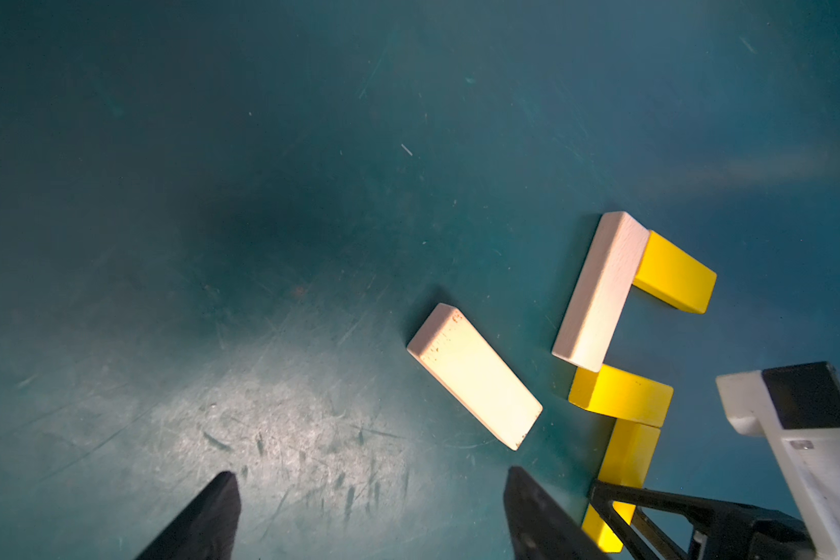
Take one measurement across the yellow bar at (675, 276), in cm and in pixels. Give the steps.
True size: about 3.3 cm
Opposite edges: (663, 300), (687, 254)
Apparent size = sqrt((687 - 663)^2 + (300 - 254)^2) = 52 px
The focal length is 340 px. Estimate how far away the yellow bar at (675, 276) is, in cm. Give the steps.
Depth = focal length * true size / apparent size = 340 * 3.3 / 52 = 21.6 cm
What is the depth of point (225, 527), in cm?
8.3
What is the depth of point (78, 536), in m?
0.12
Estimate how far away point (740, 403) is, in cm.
18.2
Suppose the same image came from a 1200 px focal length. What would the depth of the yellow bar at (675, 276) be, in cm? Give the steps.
Depth = focal length * true size / apparent size = 1200 * 3.3 / 52 = 76.2 cm
